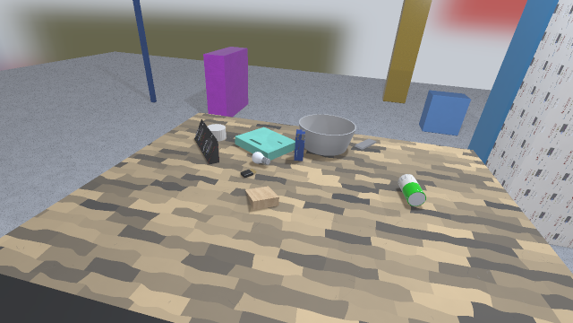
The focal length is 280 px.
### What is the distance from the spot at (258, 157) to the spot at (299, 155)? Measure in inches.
4

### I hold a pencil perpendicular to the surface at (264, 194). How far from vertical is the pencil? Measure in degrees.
16

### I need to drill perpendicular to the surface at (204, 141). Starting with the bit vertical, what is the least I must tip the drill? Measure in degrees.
66

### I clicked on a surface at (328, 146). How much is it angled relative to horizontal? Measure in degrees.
75

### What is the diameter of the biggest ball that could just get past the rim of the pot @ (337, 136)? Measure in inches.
5

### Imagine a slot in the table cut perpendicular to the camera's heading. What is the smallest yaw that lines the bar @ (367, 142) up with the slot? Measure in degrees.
43

